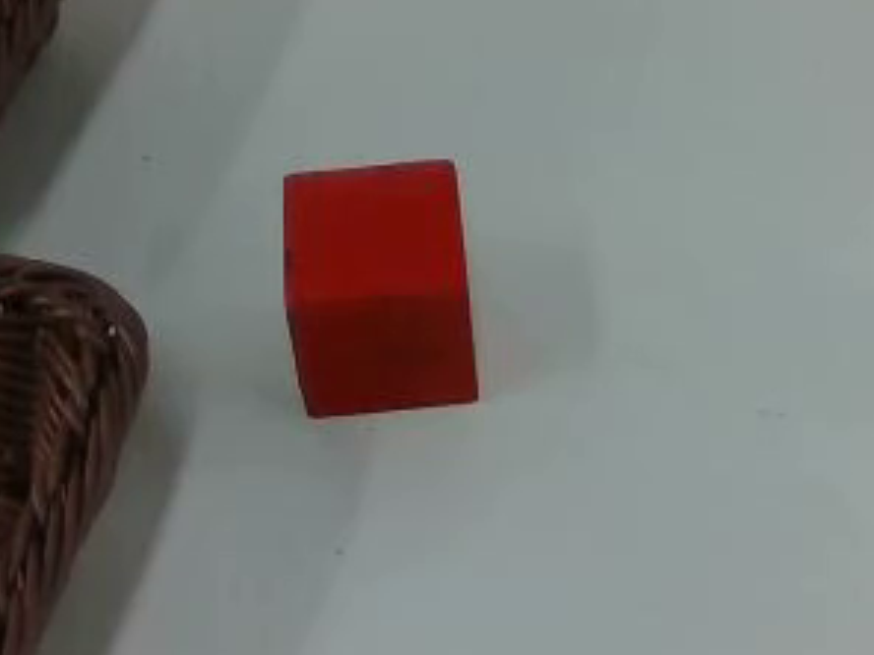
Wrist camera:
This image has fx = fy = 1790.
i wonder if the red cube at (x=379, y=284) is wider than 2 cm
Reply YES or NO.
Answer:
YES.
Please tell me how long the red cube at (x=379, y=284) is. Report lengths in cm.
Answer:
Roughly 6.8 cm.
